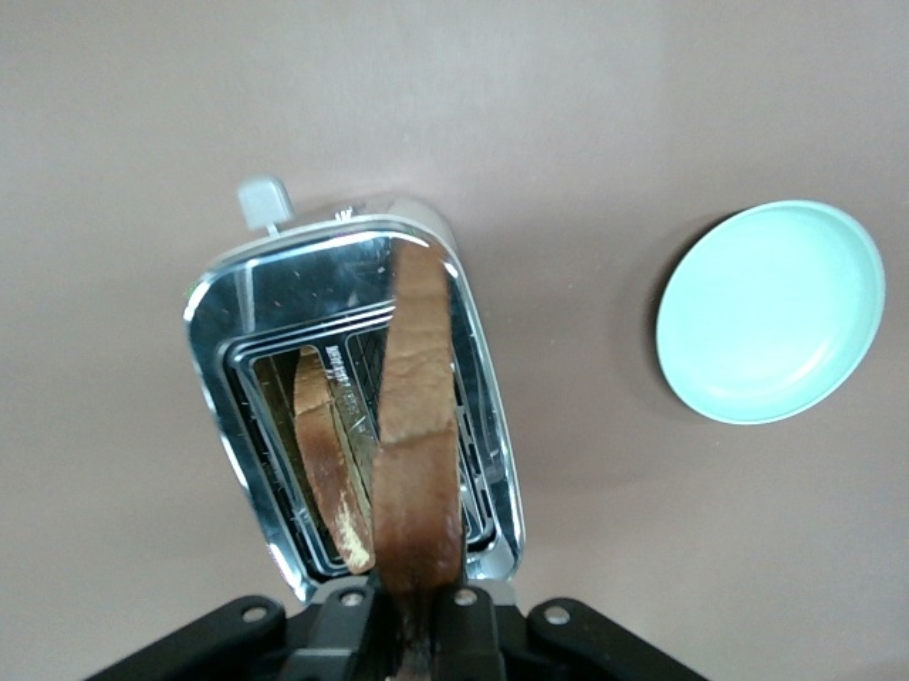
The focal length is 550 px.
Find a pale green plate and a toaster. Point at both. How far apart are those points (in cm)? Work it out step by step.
Pale green plate: at (770, 314), depth ≈ 48.8 cm
Toaster: at (229, 304), depth ≈ 27.4 cm
Offset in the image plane ≈ 39.3 cm
Depth offset = 48.8 − 27.4 = 21.4 cm
Total distance = √(offset in the image plane² + depth offset²) = √(39.3² + 21.4²) = 44.7 cm
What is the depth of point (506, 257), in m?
0.462
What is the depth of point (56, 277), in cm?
44.4
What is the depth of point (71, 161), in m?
0.416
